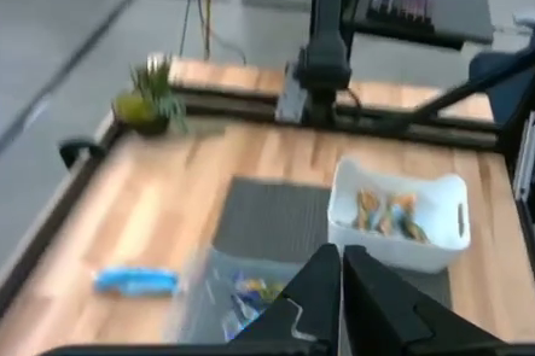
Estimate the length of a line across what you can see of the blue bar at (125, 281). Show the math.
Physical size ≈ 11.1 cm
Endpoints: (94, 281), (178, 281)
Apparent size = 178 − 94 = 84 px
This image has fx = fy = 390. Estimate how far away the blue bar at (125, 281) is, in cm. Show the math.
Distance from the camera = focal length × physical size / apparent size = 390 × 11.1 / 84 = 51.5 cm
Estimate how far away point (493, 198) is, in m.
0.68
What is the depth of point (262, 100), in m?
0.79
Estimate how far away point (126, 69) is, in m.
2.23
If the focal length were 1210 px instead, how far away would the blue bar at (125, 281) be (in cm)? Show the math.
Distance from the camera = focal length × physical size / apparent size = 1210 × 11.1 / 84 = 159.9 cm
